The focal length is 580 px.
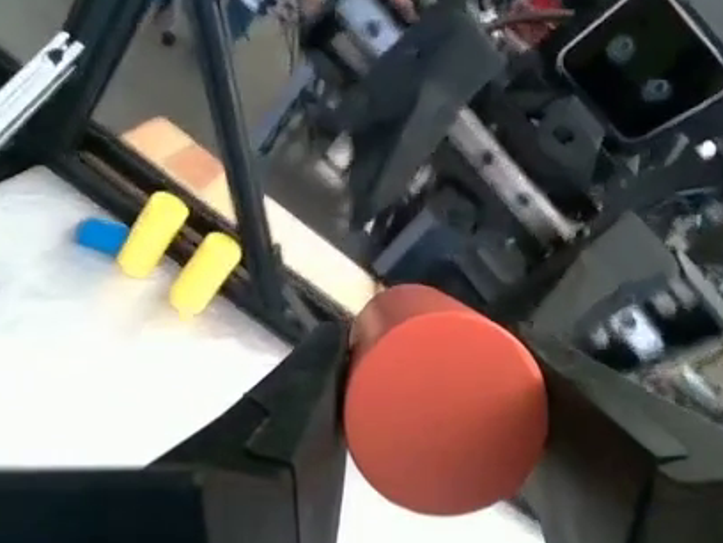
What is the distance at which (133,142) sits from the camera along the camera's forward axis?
1.749 ft

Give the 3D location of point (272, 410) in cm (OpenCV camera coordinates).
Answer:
(-1.1, 1.7, 7.0)

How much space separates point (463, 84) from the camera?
173 millimetres

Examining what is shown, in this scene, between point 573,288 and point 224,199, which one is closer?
point 573,288

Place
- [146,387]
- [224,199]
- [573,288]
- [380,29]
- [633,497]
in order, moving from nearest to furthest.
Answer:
[633,497] < [573,288] < [380,29] < [146,387] < [224,199]

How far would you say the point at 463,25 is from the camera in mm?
171

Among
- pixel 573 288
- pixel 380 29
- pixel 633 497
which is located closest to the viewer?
pixel 633 497

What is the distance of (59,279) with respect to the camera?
39.1cm

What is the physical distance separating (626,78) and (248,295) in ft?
1.163

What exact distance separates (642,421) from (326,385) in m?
0.039

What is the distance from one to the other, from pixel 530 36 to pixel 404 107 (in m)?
0.064

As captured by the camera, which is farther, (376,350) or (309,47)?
(309,47)

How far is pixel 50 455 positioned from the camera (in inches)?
12.24

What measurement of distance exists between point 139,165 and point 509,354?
47.7cm

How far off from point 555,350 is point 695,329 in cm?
13.4

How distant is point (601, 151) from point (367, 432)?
0.168 meters

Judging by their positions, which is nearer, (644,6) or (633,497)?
(633,497)

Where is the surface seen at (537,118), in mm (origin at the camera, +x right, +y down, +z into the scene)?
(62, -54, 200)

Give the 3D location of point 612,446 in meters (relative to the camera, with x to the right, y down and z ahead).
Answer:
(0.029, 0.020, 0.065)

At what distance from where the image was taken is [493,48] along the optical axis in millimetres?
171

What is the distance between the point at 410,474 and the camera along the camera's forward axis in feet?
0.268

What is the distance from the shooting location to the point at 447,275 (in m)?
0.232

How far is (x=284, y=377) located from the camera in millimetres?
80
